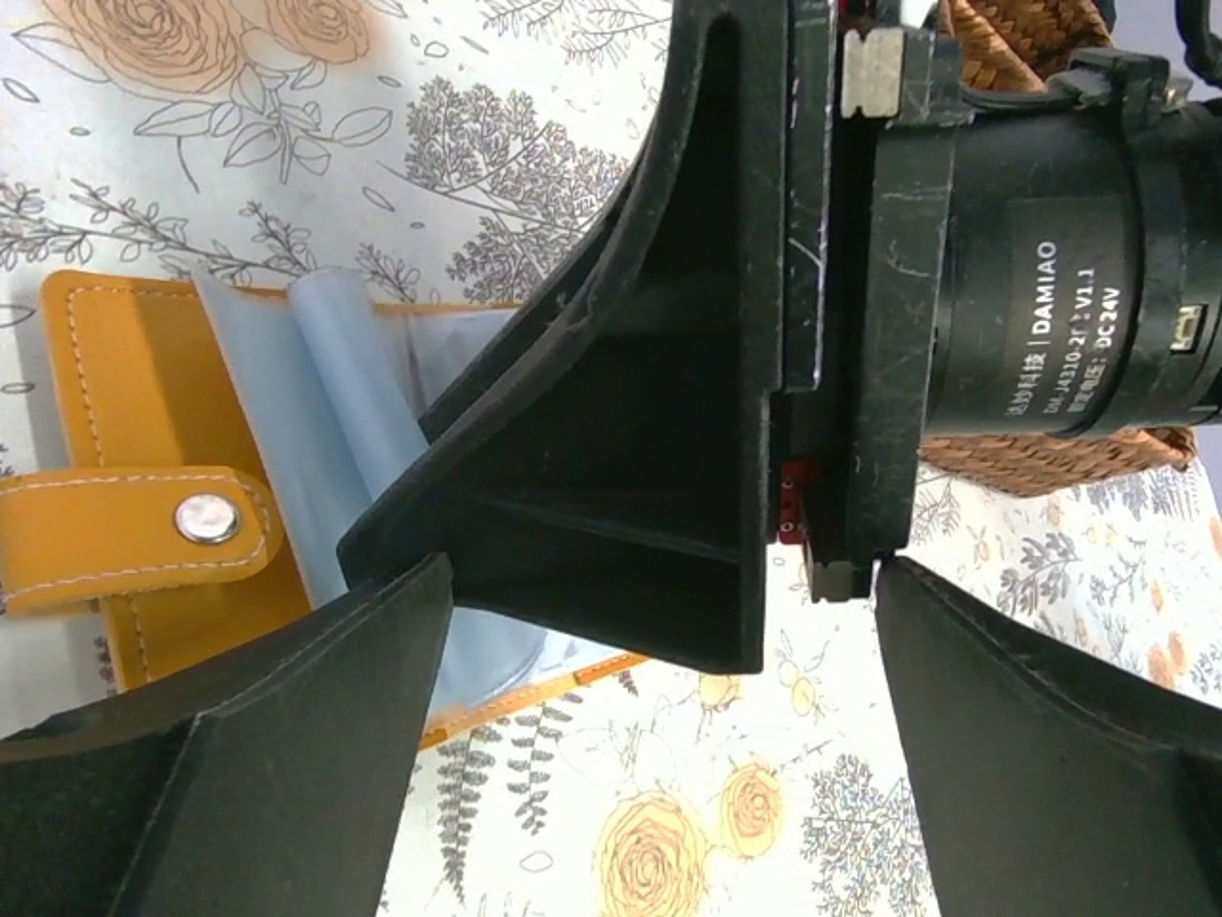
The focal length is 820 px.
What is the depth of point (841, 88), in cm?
9.5
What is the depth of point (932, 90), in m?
0.10
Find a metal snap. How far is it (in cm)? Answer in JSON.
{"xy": [209, 514], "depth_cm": 13.7}
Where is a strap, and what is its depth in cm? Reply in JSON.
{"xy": [107, 530], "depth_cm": 12.9}
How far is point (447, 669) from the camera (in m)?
0.17
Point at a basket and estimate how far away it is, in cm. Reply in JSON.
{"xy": [1028, 467], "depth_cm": 36.3}
